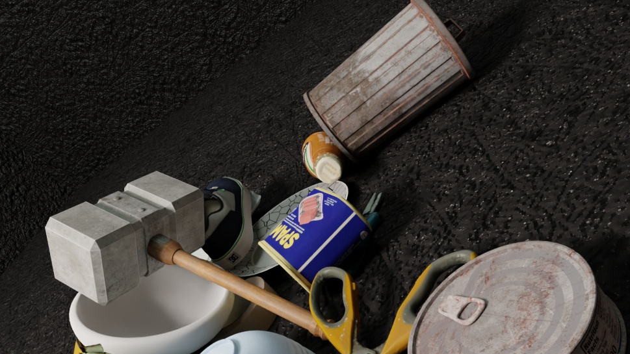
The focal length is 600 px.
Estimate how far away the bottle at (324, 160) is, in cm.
81.6
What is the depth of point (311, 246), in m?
0.610
